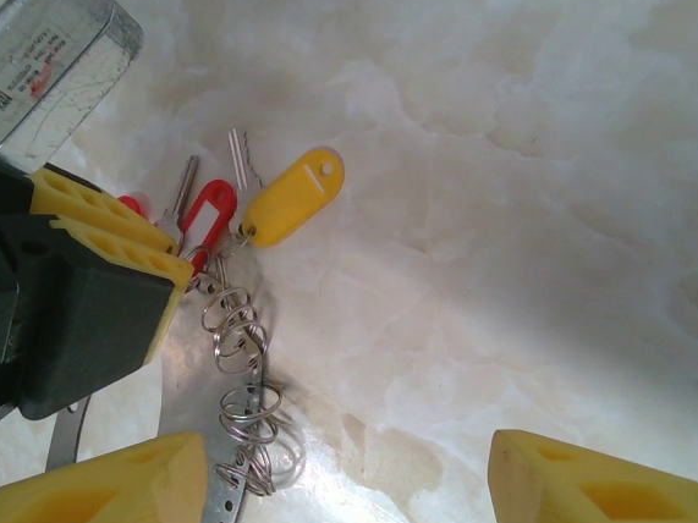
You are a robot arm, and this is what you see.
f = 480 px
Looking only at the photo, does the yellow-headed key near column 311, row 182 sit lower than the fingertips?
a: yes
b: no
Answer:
b: no
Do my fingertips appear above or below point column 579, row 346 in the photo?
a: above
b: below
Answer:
b: below
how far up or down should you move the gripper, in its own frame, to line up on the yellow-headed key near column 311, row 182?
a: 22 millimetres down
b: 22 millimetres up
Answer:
b: 22 millimetres up
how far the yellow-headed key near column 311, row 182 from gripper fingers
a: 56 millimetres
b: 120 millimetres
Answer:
b: 120 millimetres
